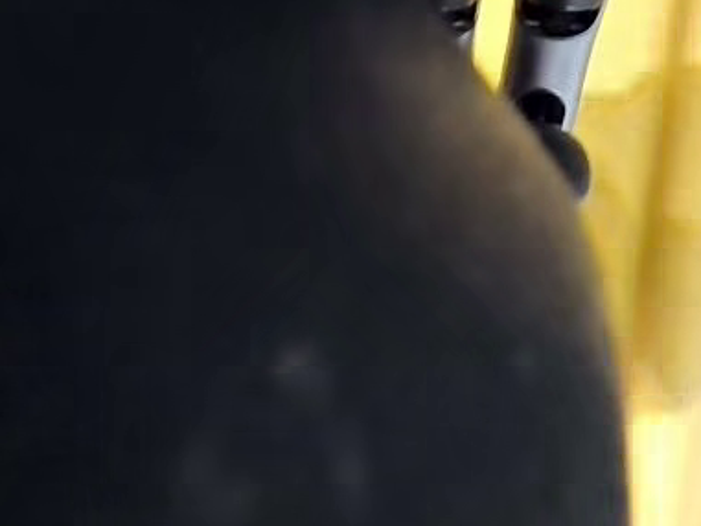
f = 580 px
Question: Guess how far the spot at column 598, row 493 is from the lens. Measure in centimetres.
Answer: 6.1

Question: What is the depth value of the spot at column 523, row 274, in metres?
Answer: 0.061

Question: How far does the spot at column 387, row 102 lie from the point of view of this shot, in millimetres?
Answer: 60

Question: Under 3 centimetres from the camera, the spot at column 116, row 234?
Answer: No.

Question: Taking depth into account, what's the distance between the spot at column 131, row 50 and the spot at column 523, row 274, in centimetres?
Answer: 4.3

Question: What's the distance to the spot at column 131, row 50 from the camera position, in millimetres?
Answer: 47

